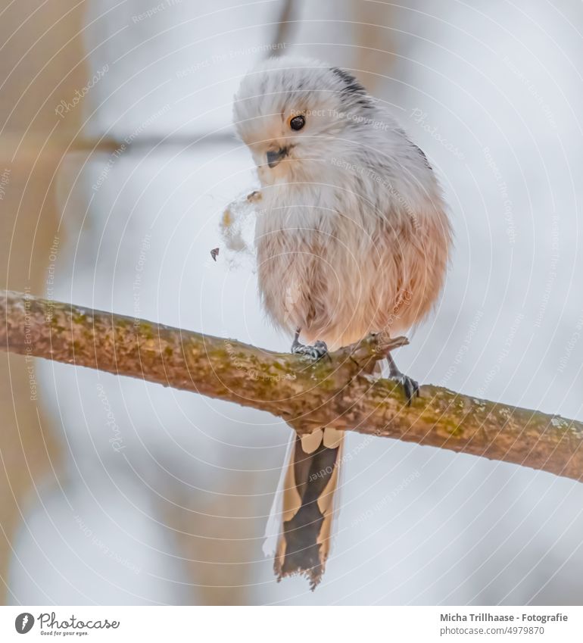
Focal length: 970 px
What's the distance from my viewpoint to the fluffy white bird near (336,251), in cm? Around 22.4 cm
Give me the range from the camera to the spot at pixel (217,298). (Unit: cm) Around 22.1 cm
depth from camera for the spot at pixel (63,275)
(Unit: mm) Around 220 mm
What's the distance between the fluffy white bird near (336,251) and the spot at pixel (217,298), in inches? Around 1.2 in
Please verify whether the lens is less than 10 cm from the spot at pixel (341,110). No
